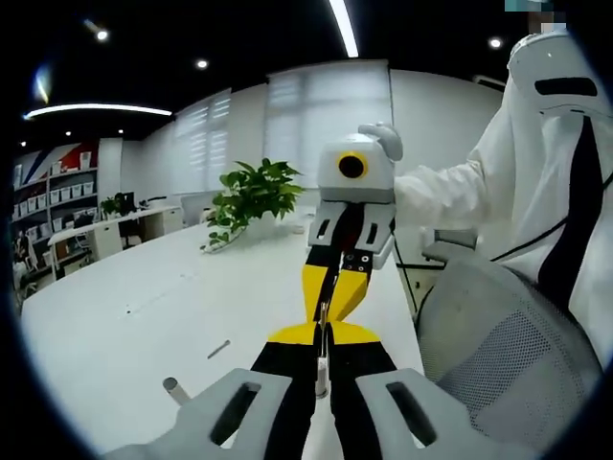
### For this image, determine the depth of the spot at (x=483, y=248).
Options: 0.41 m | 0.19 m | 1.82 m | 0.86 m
1.82 m

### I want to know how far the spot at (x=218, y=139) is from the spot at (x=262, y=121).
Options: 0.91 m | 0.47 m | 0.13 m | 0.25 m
0.91 m

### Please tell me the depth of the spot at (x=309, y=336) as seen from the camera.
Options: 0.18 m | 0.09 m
0.09 m

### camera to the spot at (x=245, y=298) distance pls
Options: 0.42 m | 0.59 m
0.42 m

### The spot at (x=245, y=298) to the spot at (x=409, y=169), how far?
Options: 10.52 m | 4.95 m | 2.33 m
2.33 m

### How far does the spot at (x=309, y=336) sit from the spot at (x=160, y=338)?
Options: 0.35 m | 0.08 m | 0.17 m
0.35 m

